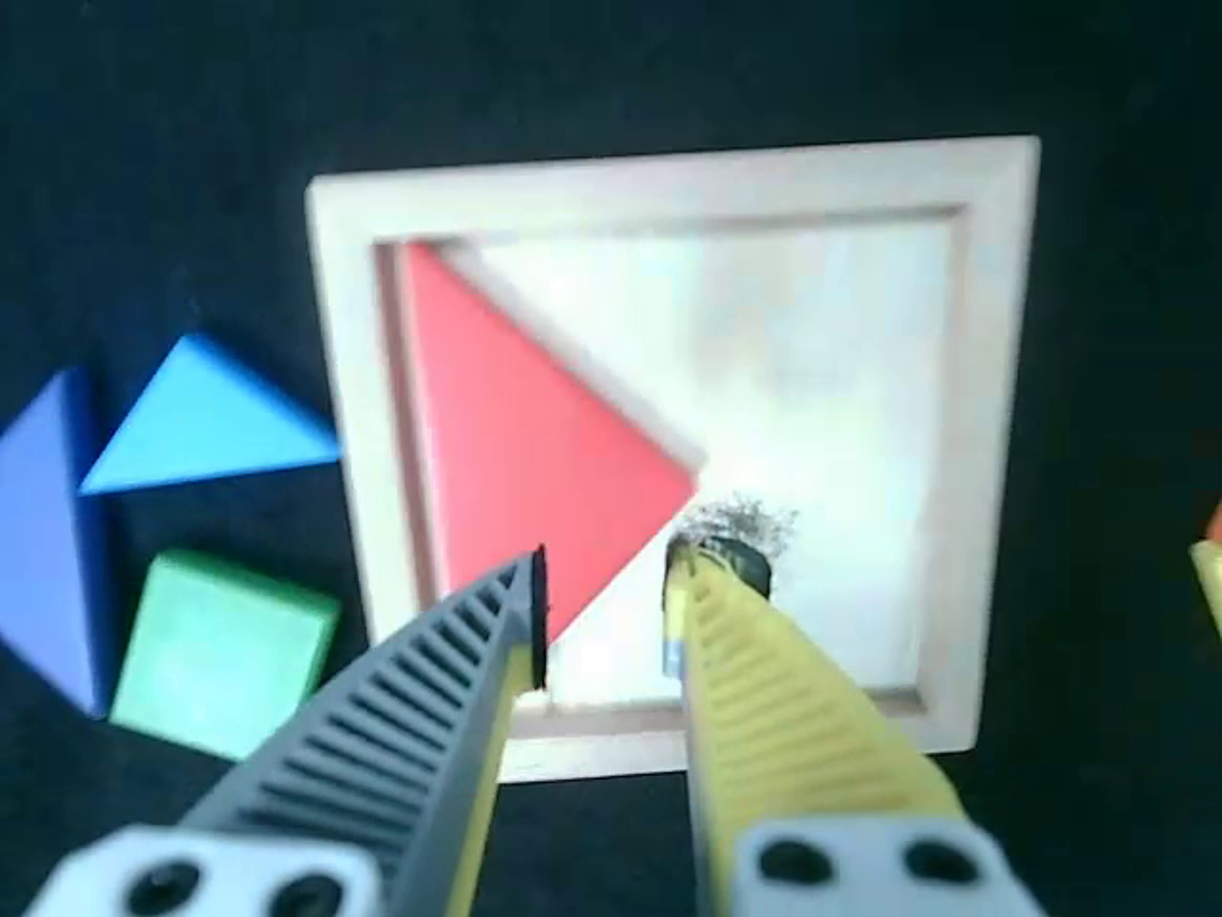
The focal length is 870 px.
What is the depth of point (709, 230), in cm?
14.7
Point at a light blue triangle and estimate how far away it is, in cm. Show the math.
Pixel: (205, 419)
Opposite edges: (191, 334), (210, 476)
Size in the image = √((210 - 191)² + (476 - 334)²) = 143 px
Actual size ≈ 2.5 cm
Distance from the camera = focal length × actual size / size in the image = 870 × 2.5 / 143 = 15.2 cm
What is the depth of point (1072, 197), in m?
0.147
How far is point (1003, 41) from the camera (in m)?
0.139
